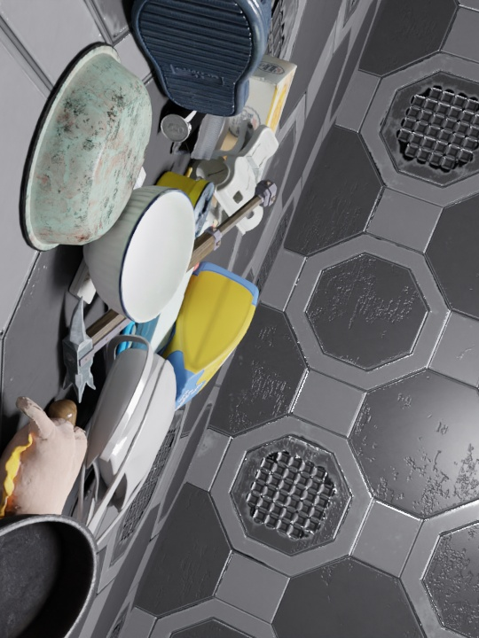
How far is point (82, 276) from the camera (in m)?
0.741
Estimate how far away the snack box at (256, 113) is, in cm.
110.5
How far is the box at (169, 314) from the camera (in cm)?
99.9
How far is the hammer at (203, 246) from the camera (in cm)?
83.3
